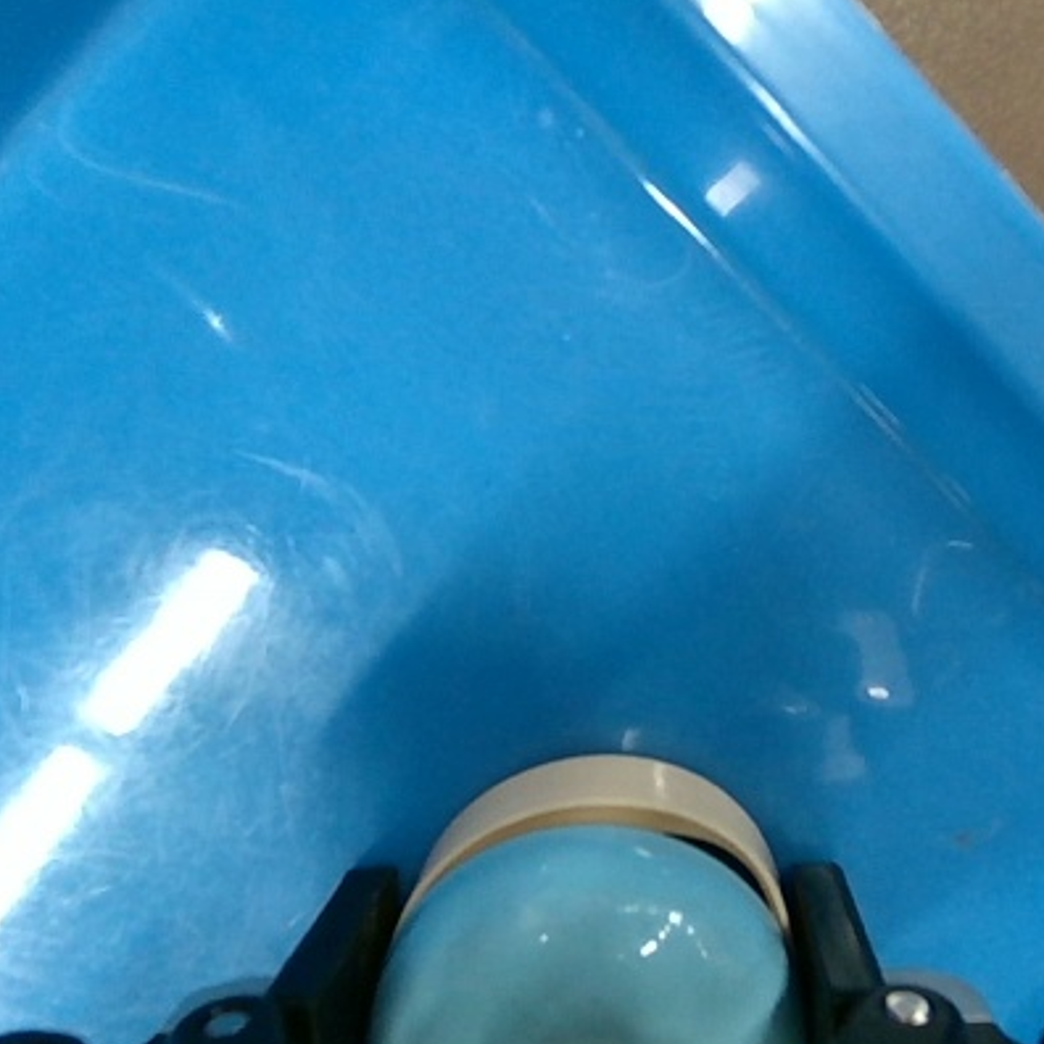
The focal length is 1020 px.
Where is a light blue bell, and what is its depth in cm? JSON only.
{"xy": [586, 982], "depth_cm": 12.0}
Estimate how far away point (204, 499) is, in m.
0.14
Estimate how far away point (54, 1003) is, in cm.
15.4
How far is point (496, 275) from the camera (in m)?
0.14
